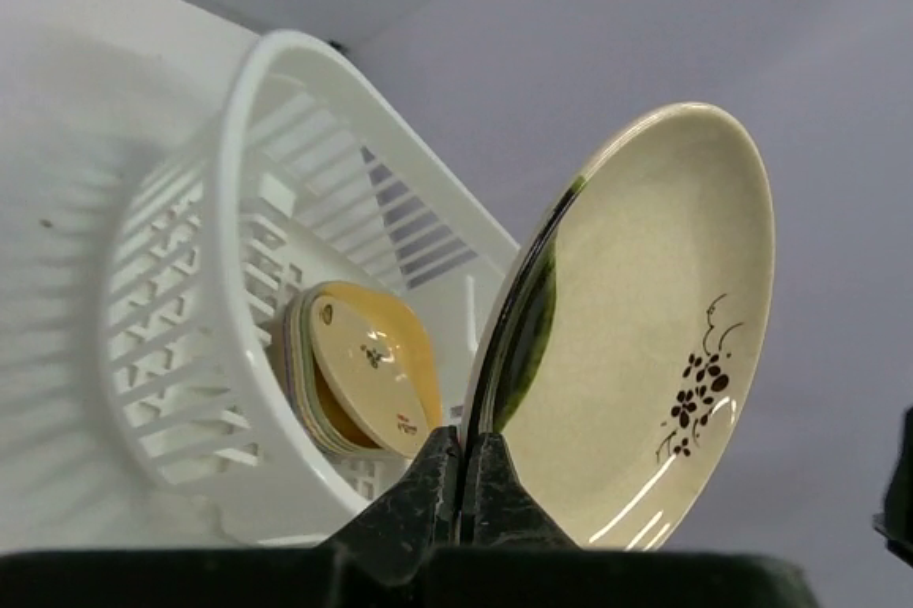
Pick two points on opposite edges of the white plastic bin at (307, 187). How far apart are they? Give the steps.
Real span ≈ 31.4 cm
Opposite edges: (151, 478), (425, 147)
Span in the image = sqrt((425 - 151)^2 + (478 - 147)^2) = 430 px
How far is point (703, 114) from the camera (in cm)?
15.9
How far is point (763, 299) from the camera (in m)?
0.222
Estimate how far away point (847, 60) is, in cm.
56.8
